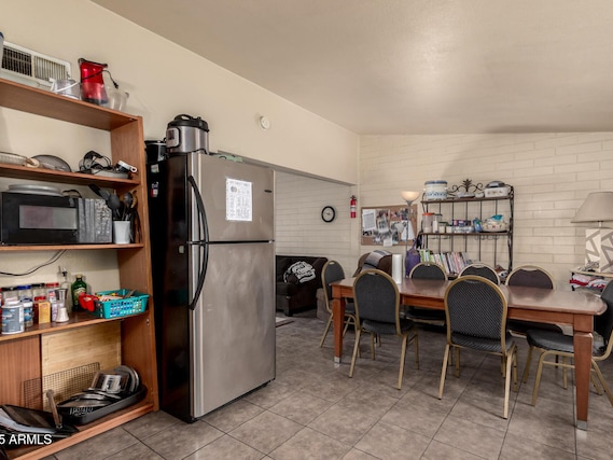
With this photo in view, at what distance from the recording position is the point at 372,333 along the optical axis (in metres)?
3.13

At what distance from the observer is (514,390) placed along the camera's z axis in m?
2.69

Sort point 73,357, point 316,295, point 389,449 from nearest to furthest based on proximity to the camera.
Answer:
1. point 389,449
2. point 73,357
3. point 316,295

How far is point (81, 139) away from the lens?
242cm

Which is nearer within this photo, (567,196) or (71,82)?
(71,82)

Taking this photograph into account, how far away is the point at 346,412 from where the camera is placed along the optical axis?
2.42 metres

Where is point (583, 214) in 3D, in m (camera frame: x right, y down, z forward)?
(2.79, -0.15, 3.38)

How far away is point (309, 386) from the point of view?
2.85m

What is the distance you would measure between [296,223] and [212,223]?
4.07m

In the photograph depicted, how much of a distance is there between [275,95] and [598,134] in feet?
11.7

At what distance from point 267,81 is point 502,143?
9.81ft

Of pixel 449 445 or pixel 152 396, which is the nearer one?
pixel 449 445

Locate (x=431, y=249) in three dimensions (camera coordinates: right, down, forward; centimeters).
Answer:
(177, 27, 484)

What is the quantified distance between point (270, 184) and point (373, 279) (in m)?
1.16

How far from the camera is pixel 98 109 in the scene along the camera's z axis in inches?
84.5

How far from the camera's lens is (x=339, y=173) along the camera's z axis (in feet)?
16.6

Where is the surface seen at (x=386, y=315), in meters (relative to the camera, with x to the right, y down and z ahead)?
(0.67, 0.71, 2.87)

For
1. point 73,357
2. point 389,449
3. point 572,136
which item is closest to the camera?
point 389,449

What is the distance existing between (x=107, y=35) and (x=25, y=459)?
2.63 m

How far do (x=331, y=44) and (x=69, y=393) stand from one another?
3.02 metres

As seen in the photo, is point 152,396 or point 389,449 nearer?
point 389,449

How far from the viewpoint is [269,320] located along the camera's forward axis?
2785mm

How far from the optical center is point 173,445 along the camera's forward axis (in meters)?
2.08
